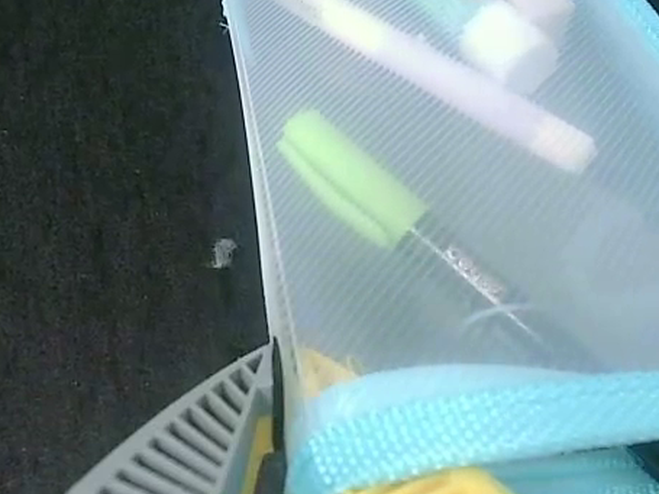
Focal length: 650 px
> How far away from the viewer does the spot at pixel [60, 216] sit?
The picture puts the spot at pixel [60, 216] at a depth of 286 mm.
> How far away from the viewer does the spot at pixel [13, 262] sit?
The picture puts the spot at pixel [13, 262] at a depth of 288 mm.
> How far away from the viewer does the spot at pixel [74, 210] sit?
The picture puts the spot at pixel [74, 210] at a depth of 285 mm.
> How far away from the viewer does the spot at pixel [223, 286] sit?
The picture puts the spot at pixel [223, 286] at a depth of 276 mm.
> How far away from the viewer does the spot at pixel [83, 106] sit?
The picture puts the spot at pixel [83, 106] at a depth of 287 mm.
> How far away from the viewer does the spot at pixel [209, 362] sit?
The picture puts the spot at pixel [209, 362] at a depth of 275 mm.
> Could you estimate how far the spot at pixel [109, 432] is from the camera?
In camera coordinates, the spot at pixel [109, 432] has a depth of 280 mm.
